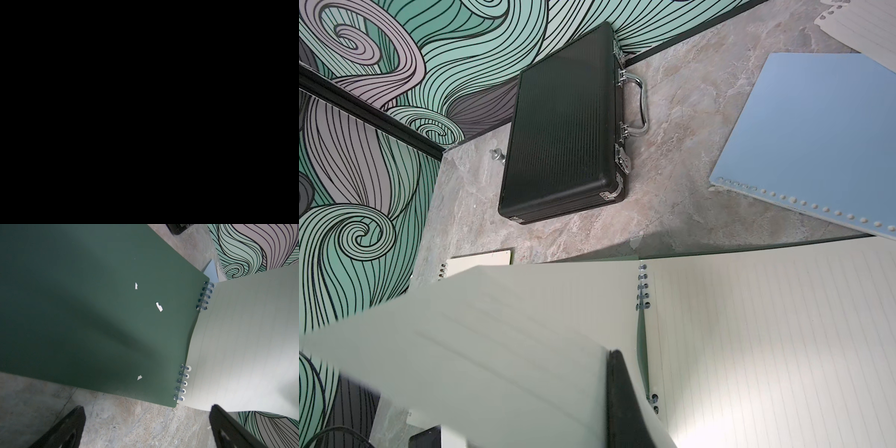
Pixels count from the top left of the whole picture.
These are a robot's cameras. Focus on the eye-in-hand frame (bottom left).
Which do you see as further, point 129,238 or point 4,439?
point 129,238

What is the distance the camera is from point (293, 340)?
131mm

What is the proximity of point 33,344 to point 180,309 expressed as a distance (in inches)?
7.07

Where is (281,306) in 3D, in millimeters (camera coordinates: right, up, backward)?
(148, 30, -144)

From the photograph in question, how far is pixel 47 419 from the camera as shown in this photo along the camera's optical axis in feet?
0.275

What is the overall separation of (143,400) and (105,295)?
117 mm

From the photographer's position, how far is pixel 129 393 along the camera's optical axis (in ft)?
0.441

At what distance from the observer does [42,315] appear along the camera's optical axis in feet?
0.288

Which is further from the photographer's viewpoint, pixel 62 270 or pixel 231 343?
pixel 231 343

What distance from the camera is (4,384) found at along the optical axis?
7.2cm

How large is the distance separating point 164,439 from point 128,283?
7.65 inches

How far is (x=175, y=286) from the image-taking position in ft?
0.659

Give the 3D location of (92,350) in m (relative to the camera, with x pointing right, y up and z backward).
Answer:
(-0.051, -0.012, -0.110)

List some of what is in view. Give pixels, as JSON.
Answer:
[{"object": "rings", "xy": [181, 382]}]

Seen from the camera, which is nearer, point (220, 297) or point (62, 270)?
point (62, 270)

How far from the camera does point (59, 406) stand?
90mm

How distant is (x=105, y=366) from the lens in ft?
0.386

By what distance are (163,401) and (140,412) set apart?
4.2cm
